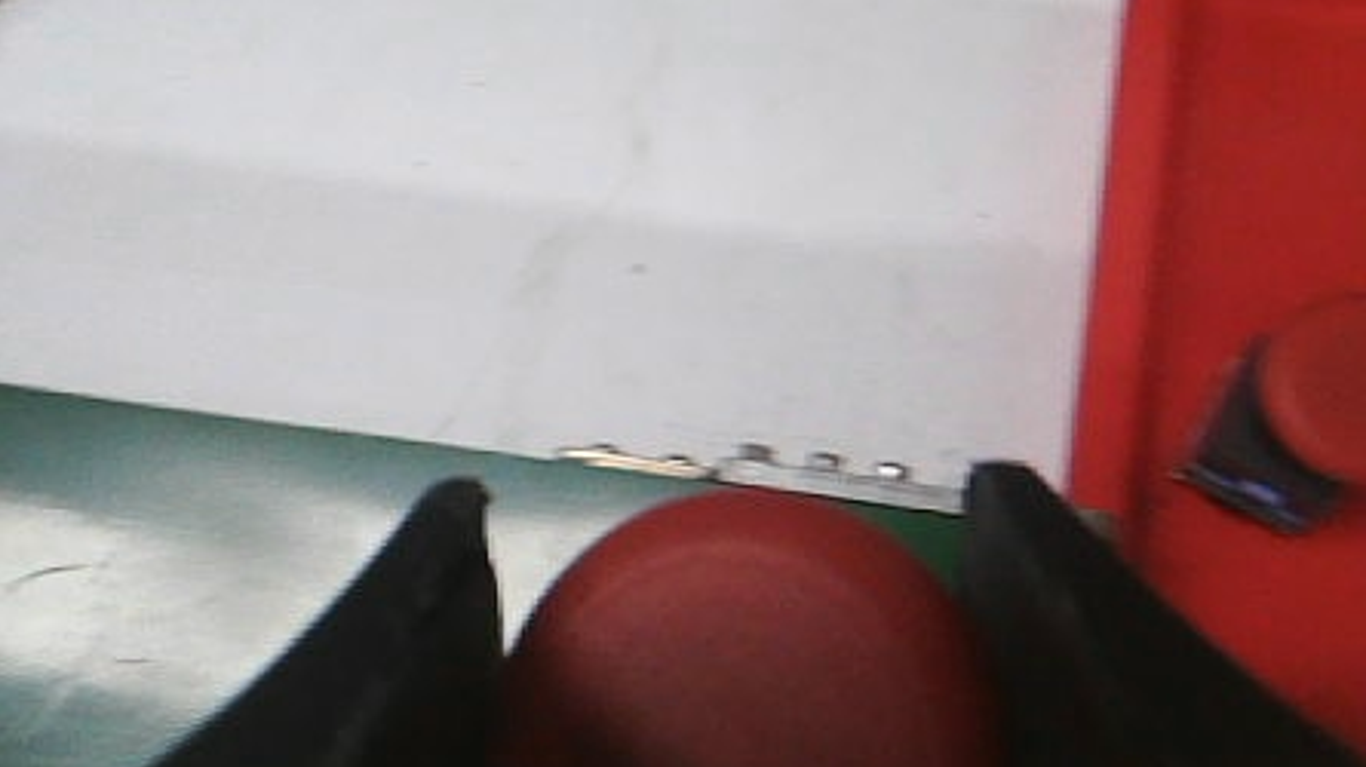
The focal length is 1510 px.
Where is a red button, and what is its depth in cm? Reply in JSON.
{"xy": [1355, 375], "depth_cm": 29.7}
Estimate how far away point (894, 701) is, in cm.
9.8
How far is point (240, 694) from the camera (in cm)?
8.1
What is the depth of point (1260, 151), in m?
0.393
